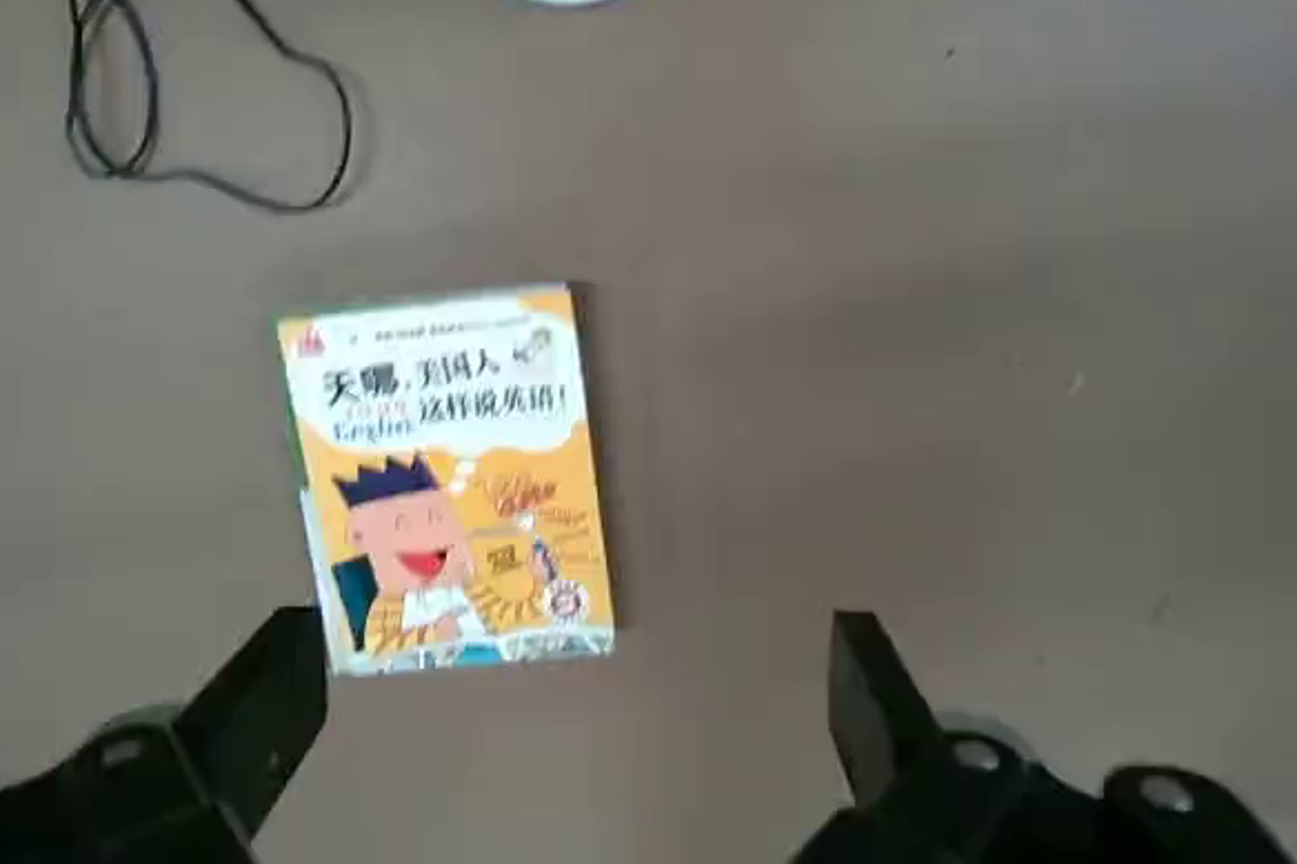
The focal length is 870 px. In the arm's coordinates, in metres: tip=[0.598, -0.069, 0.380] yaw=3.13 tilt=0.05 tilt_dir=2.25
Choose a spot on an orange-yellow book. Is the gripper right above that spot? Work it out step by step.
Orange-yellow book: at (438, 418)
Going straight down, the gripper lands at: (604, 320)
Offset right in the image: about -0.101 m
Offset up in the image: about -0.056 m
Image right, in the arm's axes = (cos(yaw), sin(yaw)) = (cos(3.13), sin(3.13)) = (-1.000, 0.012)
Image up, in the arm's axes = (-sin(yaw), cos(yaw)) = (-0.012, -1.000)
Move = offset right * image right + offset up * image up = -0.101 * (-1.000, 0.012) + (-0.056) * (-0.012, -1.000) = (0.102, 0.055) m
New position = tip + move = (0.598, -0.069) + (0.102, 0.055) = (0.700, -0.014) m
Length of the move = sqrt(0.102^2 + 0.055^2) = 0.116 m
Lined up (within 0.02 m)? 0.116 >= 0.02, so no
